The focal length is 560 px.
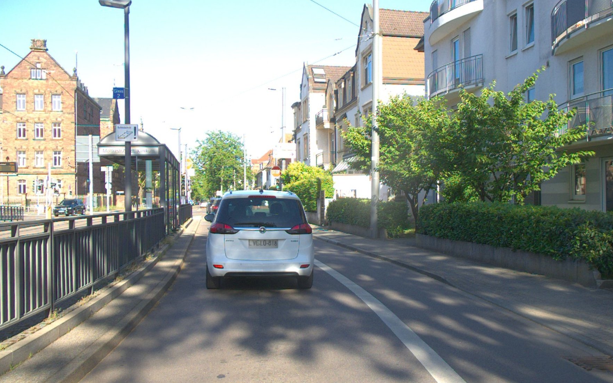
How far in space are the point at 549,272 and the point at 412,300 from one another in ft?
11.2

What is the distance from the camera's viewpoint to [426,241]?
16.1 m

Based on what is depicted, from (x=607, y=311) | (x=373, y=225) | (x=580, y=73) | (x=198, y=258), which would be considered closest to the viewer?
(x=607, y=311)

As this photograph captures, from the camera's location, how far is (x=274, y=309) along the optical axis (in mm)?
7824

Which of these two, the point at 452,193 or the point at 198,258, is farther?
the point at 452,193

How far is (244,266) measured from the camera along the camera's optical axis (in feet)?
28.3

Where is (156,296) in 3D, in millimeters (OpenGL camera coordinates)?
(-2162, -1442, -8129)

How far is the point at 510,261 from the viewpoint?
463 inches

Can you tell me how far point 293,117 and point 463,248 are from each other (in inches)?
1928

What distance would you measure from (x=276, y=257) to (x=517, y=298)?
380cm

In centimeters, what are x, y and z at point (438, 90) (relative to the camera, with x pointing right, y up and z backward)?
(554, 406, -2365)

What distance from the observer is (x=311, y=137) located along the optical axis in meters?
52.6

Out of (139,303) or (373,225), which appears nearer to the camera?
(139,303)

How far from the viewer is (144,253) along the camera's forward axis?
11.1 meters

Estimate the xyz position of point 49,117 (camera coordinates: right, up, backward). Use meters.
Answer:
(-36.35, 10.05, -80.48)

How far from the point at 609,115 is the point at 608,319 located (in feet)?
27.1

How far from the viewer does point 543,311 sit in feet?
25.1

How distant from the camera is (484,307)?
8.12 metres

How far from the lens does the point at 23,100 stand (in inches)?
3158

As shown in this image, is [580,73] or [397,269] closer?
[397,269]

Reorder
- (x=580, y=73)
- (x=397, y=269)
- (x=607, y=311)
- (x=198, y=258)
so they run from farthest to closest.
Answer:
(x=580, y=73)
(x=198, y=258)
(x=397, y=269)
(x=607, y=311)

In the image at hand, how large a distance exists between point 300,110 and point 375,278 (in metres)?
47.5

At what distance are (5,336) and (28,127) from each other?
83833 mm
